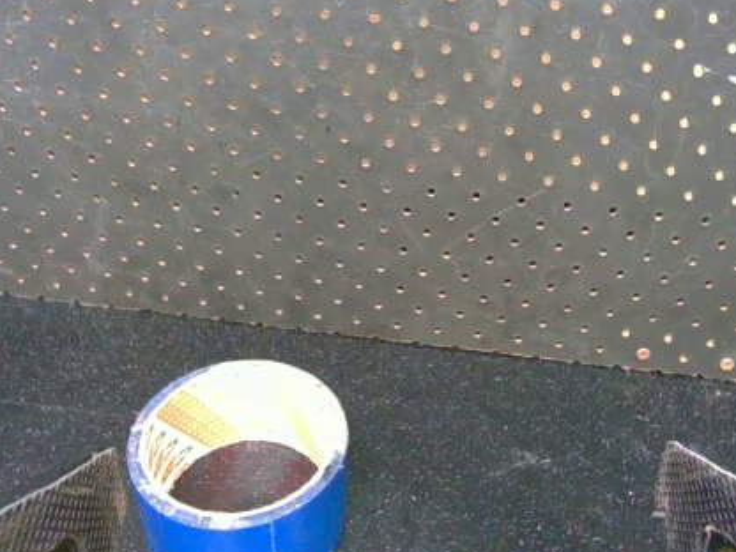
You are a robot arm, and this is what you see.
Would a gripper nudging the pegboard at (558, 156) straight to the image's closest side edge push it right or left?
right
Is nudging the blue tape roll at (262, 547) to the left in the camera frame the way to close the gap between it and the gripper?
no
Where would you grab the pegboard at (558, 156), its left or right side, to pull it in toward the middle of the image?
left
